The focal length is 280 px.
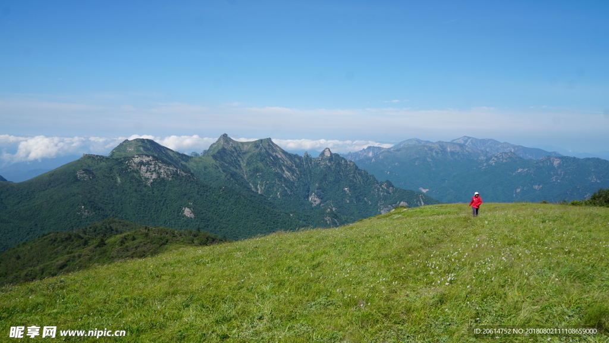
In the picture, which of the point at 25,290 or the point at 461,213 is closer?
the point at 25,290

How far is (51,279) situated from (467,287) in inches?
951

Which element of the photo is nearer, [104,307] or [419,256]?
[104,307]

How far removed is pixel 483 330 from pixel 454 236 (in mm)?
10727

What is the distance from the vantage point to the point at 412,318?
9.34m

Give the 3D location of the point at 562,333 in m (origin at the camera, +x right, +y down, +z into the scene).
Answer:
(7.21, 4.52, 7.89)

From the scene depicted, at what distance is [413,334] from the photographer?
8.58m

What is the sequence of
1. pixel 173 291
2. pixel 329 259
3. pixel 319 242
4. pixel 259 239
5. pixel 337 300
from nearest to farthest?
1. pixel 337 300
2. pixel 173 291
3. pixel 329 259
4. pixel 319 242
5. pixel 259 239

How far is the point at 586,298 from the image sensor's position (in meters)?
9.15

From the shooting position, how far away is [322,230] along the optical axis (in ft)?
94.5

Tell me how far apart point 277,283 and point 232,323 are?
3260 mm

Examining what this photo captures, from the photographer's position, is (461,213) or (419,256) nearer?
(419,256)

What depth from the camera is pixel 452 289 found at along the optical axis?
1052 cm

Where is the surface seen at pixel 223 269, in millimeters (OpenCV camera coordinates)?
(-4412, 5356, 15484)

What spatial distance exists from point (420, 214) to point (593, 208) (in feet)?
63.1

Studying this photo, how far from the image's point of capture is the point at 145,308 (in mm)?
11430

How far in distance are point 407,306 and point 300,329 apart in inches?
151

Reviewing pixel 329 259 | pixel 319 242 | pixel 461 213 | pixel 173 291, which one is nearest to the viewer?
pixel 173 291

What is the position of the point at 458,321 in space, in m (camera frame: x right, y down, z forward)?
(4.83, 4.70, 8.85)

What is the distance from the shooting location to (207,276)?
1456cm

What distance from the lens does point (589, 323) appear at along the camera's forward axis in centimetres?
810

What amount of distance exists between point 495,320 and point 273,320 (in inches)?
281

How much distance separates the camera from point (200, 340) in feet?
30.2
